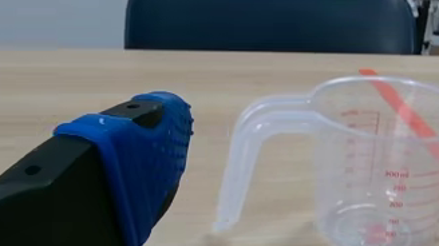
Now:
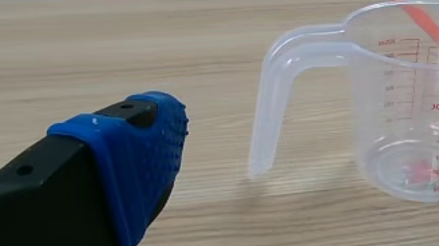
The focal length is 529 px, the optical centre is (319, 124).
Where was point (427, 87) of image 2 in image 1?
[381, 156]
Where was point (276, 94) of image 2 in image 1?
[245, 155]
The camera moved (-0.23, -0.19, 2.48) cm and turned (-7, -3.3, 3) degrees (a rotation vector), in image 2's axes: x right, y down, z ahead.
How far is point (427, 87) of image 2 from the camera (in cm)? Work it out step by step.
Match in image 1: (381, 156)
Lens distortion: small
With the camera's turn undone = (381, 156) rotated by (7, 3.3, -3) degrees = (412, 87)
Disparity in x = 412 - 427 = -15 px
Pixels from centre = 412 - 319 = 93 px
Depth = (focal length * move right - pixels from centre * move ahead) / disparity = (529 * (-0.23) - 93 * 2.48) / (-15) = (-121.67 - 230.64) / (-15) = -352.31 / (-15) = 23.5 cm
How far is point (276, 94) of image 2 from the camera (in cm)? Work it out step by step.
Match in image 1: (245, 155)
Lens distortion: small
With the camera's turn undone = (245, 155) rotated by (7, 3.3, -3) degrees = (276, 93)
Disparity in y = 93 - 94 = -1 px, too small to triangulate
Depth by eye ≈ 27.1 cm
